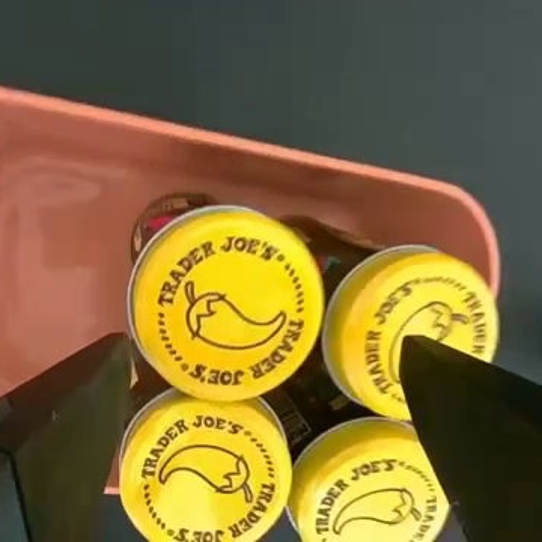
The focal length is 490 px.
Would tapping the yellow-lidded jar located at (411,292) from the right move it closer to the middle of the image?
yes
If something is placed just left of the bright yellow lid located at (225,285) in the picture, is it on the side of the bright yellow lid that faces the yellow-lidded jar?
no
